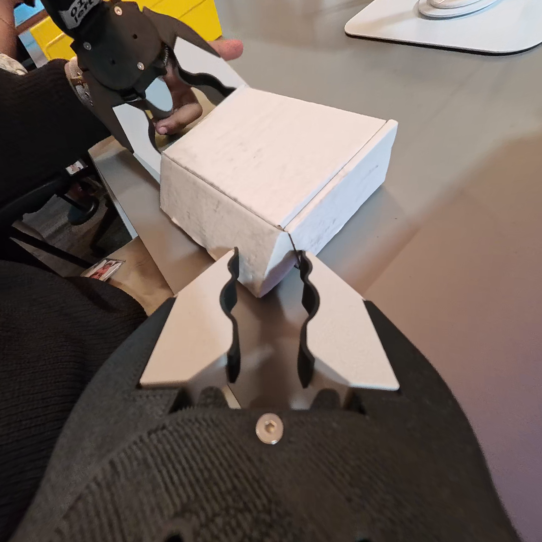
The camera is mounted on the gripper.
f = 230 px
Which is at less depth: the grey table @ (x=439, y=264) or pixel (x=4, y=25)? The grey table @ (x=439, y=264) is closer.
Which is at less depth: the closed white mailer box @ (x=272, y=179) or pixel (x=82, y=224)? The closed white mailer box @ (x=272, y=179) is closer.
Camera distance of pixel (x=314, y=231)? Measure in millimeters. It's roughly 148 millimeters from the lens.
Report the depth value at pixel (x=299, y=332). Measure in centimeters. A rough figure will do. About 16 centimeters.
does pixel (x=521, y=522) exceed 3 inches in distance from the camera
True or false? True.
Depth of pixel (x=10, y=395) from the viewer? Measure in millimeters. The depth is 169 millimeters.
